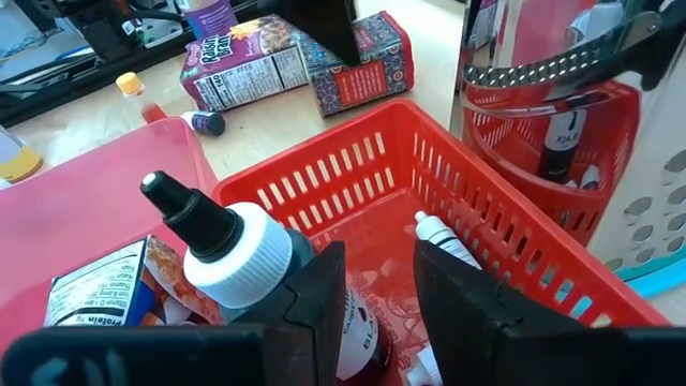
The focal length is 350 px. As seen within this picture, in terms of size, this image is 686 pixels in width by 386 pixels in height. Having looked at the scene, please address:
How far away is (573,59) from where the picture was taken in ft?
0.305

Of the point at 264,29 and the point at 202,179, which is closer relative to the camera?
the point at 202,179

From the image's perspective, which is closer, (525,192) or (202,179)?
(525,192)

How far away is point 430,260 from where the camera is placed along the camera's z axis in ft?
0.294

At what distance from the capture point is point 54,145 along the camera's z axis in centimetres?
35.9

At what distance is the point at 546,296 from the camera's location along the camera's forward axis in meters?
0.126

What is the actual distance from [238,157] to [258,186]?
0.112m

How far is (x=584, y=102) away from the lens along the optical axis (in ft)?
0.320

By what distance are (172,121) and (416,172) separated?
5.74 inches

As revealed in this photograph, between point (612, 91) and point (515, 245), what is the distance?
6.3 cm

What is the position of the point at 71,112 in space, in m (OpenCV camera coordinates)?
(-0.320, -0.096, 0.402)

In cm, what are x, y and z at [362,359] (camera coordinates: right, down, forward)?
(0.7, 6.1, 12.6)

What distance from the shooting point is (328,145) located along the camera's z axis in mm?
177

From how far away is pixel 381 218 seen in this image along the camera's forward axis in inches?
7.94

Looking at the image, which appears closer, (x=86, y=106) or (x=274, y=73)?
(x=274, y=73)

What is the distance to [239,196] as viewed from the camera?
6.78 inches

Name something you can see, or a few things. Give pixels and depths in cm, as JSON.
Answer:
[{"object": "purple cereal-style box", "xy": [241, 64], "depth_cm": 28.7}, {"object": "small red slotted plastic basket", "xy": [430, 183], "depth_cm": 18.0}]
